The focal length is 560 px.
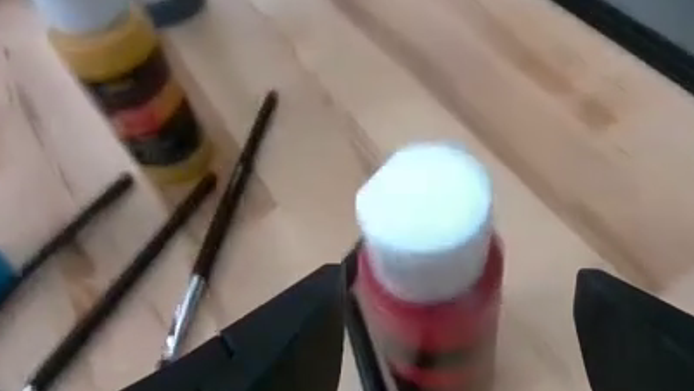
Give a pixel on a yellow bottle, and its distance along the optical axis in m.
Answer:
(116, 63), 0.216 m

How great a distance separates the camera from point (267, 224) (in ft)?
0.796

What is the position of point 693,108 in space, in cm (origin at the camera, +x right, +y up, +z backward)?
(16.1, 4.1, -24.3)

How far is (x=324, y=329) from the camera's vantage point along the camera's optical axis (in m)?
0.089

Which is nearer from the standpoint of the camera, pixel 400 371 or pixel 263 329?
pixel 263 329

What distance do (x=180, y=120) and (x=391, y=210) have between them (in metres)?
0.159

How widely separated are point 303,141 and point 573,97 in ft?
0.428

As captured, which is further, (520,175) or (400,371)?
(520,175)

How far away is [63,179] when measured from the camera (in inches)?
11.05

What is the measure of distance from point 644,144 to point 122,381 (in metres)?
0.231

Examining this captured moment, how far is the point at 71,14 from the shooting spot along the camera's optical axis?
20.2 cm

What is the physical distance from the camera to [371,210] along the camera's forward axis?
114 millimetres

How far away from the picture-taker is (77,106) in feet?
1.028

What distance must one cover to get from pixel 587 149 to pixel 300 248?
0.132 meters

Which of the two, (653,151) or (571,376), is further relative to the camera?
(653,151)

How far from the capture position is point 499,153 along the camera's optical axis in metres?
0.245

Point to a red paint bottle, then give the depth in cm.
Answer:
(428, 320), 12.4 cm

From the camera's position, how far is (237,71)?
12.22 inches

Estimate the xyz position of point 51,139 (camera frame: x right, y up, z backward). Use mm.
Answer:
(-147, 28, -300)
